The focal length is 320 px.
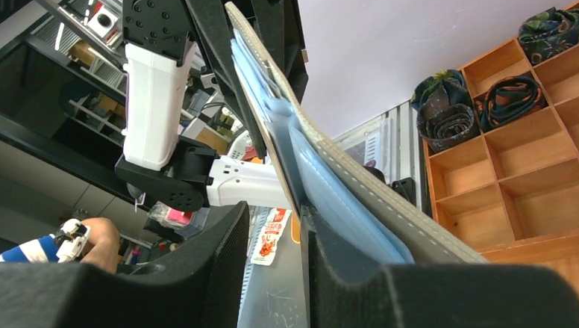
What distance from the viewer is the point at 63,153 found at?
3.63 m

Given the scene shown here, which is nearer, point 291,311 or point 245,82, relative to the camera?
point 245,82

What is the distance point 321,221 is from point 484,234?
0.41m

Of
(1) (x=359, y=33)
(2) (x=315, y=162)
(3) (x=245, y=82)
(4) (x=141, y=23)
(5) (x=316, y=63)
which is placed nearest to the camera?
(2) (x=315, y=162)

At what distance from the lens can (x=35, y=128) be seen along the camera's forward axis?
12.034 feet

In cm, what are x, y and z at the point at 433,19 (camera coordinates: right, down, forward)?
(25.1, -25.0, 55.6)

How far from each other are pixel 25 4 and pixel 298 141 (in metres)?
5.09

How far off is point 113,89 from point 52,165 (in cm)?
119.9

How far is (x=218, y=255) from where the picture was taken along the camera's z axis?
0.275 feet

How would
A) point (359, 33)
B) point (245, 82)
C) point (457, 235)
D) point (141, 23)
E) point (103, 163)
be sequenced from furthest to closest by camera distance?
point (103, 163)
point (359, 33)
point (457, 235)
point (141, 23)
point (245, 82)

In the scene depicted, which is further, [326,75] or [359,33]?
[326,75]

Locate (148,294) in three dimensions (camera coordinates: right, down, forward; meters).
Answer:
(-0.019, 0.018, 0.044)

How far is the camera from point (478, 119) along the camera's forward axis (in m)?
0.47

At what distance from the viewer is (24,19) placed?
365.3 cm

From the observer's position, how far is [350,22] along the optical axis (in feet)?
1.94

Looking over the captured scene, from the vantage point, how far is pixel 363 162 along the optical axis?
2.316 ft

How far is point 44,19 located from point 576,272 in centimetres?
513.6

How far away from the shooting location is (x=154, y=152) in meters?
0.40

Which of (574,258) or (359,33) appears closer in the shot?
(574,258)

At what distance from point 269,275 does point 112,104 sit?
14.279 ft

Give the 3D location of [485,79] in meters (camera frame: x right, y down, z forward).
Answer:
(0.344, -0.148, 0.562)

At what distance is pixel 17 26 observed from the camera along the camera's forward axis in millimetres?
3578

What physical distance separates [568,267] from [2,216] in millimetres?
4665
